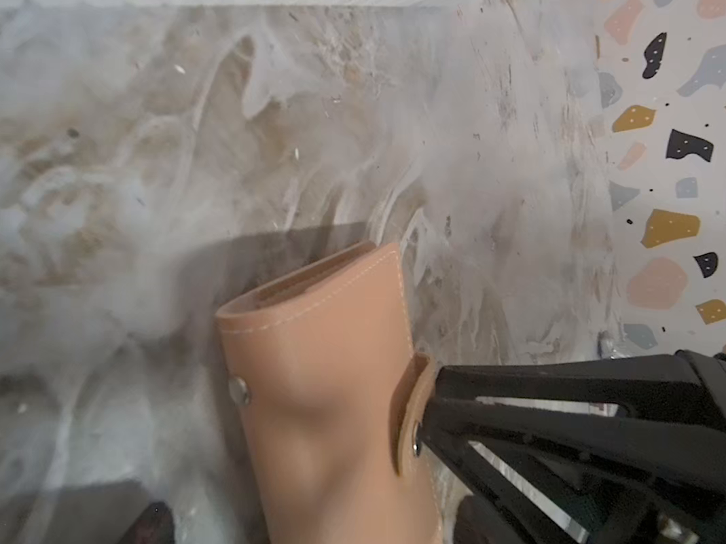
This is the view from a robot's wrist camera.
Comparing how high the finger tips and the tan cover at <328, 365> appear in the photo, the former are lower.
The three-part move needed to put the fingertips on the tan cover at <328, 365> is 0.003 m right, 0.020 m up and 0.023 m forward.
